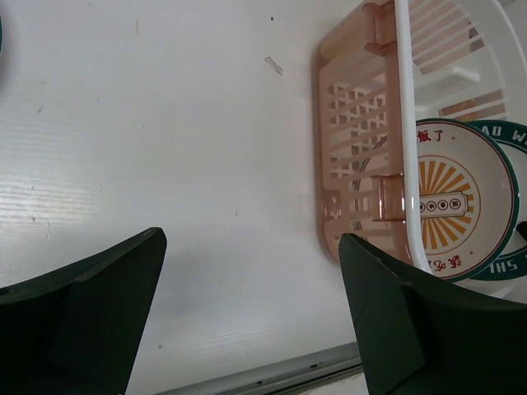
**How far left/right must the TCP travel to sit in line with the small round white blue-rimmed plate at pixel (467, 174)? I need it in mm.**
right by 234

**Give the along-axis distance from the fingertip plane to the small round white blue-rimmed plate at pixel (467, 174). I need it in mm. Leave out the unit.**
171

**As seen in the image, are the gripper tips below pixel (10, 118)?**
yes

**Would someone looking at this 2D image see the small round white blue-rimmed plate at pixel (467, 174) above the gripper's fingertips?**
yes

